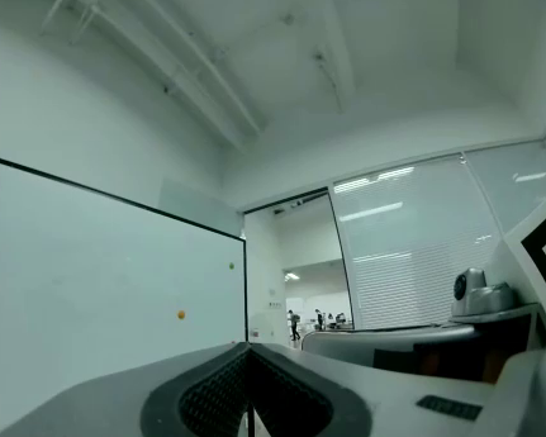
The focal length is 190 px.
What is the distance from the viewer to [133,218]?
24.71 inches

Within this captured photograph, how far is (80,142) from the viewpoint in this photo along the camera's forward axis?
0.876 m

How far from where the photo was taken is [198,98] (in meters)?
1.840

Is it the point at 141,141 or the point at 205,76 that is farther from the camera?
the point at 205,76

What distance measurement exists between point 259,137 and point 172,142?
3.681 feet

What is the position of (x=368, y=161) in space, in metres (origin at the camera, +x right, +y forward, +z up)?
(0.899, 1.757, 0.552)

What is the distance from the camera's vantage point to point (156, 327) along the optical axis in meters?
0.534

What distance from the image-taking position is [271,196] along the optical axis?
2016 millimetres

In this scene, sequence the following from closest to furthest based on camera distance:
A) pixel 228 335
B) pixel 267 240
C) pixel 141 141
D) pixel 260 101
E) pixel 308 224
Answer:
pixel 228 335, pixel 141 141, pixel 260 101, pixel 267 240, pixel 308 224

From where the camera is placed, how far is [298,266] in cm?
355.9

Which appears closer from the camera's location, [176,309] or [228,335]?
[176,309]

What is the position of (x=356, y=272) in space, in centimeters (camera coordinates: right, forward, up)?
(66.5, 142.2, -40.9)

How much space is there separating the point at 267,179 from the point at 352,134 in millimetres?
1015

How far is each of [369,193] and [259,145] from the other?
1454 millimetres

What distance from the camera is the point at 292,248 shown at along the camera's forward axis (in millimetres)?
3750

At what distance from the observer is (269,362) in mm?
73

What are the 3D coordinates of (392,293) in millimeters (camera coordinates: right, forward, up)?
(908, 1268, -525)

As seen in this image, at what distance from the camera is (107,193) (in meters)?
0.575

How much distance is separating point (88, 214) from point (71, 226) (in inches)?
2.83

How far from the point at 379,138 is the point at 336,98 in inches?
27.25

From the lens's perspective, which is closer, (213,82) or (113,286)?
(113,286)

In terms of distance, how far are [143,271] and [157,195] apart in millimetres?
973

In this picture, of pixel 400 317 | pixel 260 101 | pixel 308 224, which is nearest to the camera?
pixel 400 317
